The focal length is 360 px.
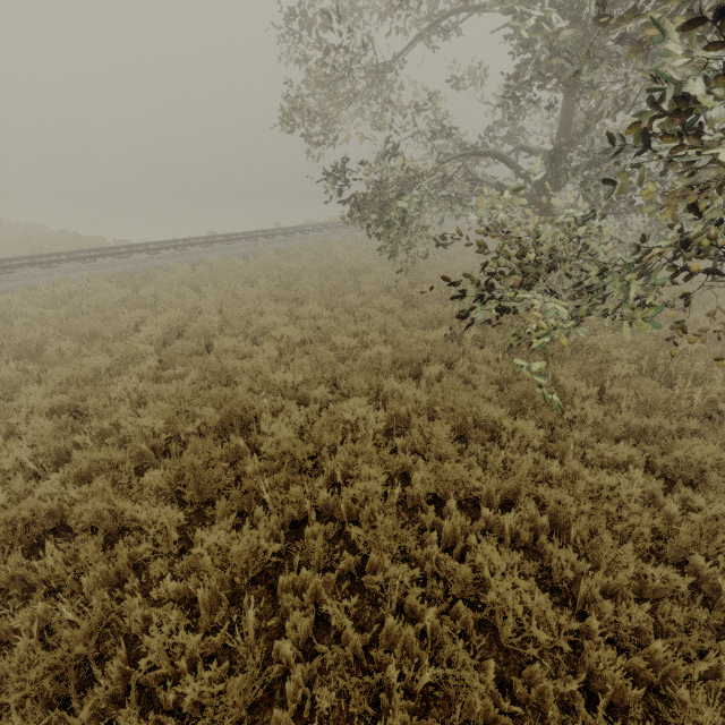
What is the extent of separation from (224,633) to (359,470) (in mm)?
2250

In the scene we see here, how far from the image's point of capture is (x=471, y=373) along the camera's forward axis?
773 centimetres

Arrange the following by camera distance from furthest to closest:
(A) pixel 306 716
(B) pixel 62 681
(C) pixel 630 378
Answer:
(C) pixel 630 378 → (B) pixel 62 681 → (A) pixel 306 716

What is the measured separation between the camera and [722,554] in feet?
12.8

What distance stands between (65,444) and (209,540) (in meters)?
3.25

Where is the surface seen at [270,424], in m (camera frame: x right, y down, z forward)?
(-1.43, 0.96, 5.61)

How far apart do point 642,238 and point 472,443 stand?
3.67 m

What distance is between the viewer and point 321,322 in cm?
906

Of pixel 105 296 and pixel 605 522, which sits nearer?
pixel 605 522

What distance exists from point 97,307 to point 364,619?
38.2 feet

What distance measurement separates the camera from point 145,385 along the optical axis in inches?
240

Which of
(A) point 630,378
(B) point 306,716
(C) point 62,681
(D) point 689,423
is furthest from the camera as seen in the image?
(A) point 630,378

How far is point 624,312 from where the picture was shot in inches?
400

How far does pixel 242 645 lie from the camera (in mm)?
3117

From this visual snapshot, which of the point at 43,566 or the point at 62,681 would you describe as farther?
the point at 43,566

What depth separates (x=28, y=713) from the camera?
8.32ft

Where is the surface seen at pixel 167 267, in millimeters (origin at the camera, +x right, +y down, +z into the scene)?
(-7867, -3808, 14594)

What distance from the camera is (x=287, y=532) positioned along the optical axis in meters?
4.23

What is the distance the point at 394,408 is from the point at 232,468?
260cm

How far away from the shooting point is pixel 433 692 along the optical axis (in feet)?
9.62

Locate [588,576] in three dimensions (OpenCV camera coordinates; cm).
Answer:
(215, 203, 345)

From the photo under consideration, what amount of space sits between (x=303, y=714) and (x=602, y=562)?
3.06 metres

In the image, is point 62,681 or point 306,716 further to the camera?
point 62,681
